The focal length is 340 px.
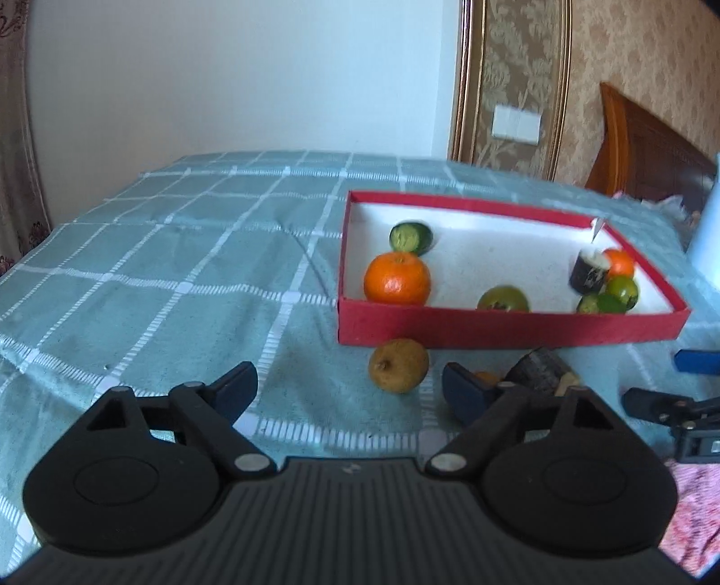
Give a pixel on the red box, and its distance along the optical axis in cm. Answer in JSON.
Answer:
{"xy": [495, 330], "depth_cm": 18.3}

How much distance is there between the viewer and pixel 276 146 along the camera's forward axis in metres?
0.810

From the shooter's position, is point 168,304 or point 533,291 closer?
point 168,304

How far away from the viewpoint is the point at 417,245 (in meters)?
0.271

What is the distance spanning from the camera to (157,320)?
0.668 ft

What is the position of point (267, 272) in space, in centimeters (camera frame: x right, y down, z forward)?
(-6.6, -1.0, 26.0)

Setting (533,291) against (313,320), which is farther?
(533,291)

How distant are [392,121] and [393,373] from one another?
0.828m

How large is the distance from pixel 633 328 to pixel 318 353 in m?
0.231

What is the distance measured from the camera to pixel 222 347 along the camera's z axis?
18.8 centimetres

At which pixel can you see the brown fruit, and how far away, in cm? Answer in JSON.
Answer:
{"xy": [398, 366], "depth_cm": 15.8}

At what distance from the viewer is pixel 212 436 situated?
6.8cm

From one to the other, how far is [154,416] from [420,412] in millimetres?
122

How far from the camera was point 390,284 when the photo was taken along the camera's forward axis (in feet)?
0.664

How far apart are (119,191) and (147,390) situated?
0.460 metres

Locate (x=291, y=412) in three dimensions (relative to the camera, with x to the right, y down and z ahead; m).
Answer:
(-0.029, 0.063, 0.154)

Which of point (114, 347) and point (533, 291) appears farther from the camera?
point (533, 291)

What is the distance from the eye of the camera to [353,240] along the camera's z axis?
302 mm

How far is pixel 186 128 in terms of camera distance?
0.731m
